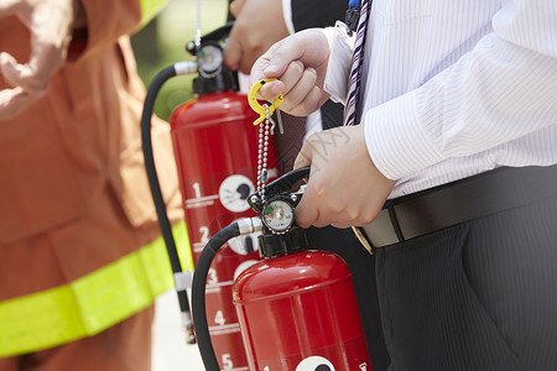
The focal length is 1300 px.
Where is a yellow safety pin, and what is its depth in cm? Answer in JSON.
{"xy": [265, 106], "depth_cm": 142.1}
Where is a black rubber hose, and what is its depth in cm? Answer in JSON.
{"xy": [156, 187], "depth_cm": 187.0}
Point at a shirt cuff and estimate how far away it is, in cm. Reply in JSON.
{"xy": [399, 139], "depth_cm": 128.4}
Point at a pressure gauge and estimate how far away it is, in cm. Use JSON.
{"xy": [279, 215], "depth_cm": 140.5}
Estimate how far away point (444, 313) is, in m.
1.344
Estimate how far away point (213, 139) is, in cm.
174.4
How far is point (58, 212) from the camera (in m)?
2.004
